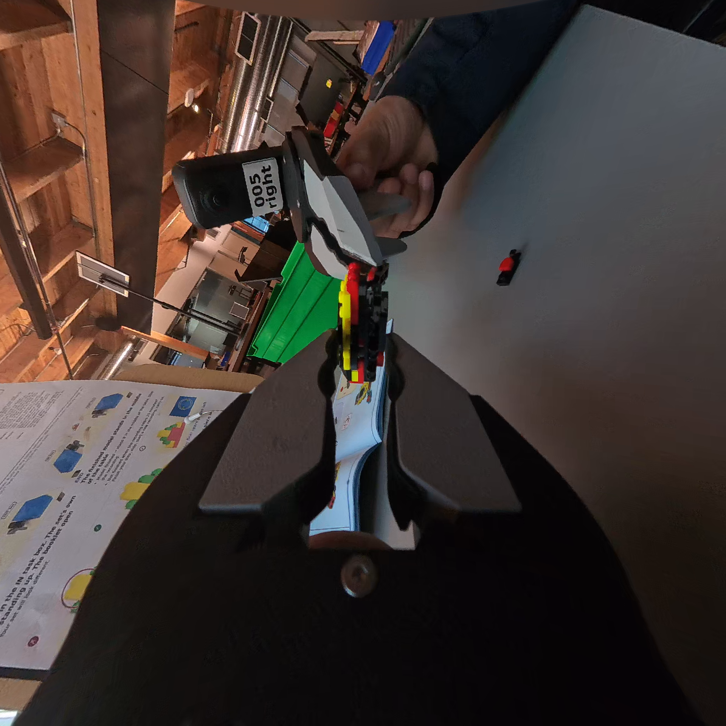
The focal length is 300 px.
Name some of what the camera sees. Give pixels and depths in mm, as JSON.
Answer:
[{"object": "printed sheet", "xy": [78, 471], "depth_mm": 349}, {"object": "green bin", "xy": [298, 314], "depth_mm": 465}]

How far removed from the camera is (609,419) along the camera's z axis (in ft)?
0.377

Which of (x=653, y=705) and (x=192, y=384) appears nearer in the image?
(x=653, y=705)

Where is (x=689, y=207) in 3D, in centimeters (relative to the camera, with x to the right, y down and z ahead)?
(12.8, -6.1, 12.0)

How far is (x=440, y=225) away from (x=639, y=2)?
198 millimetres

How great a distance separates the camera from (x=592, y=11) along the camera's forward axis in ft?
0.739

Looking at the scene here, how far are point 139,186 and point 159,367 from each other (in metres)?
5.122

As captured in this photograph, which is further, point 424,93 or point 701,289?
point 424,93

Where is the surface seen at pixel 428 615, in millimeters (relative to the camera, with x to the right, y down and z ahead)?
(10, 38, 45)

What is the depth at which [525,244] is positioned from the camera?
0.627 feet

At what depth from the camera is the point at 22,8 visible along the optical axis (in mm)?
2491

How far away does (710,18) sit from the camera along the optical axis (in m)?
0.203

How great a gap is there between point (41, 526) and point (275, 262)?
1.028m

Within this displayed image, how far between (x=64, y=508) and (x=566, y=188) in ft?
1.733

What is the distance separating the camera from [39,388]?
0.433 m

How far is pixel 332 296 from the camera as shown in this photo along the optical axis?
1.437 feet

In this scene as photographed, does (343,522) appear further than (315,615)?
Yes

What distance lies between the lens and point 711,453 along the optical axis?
0.089 m
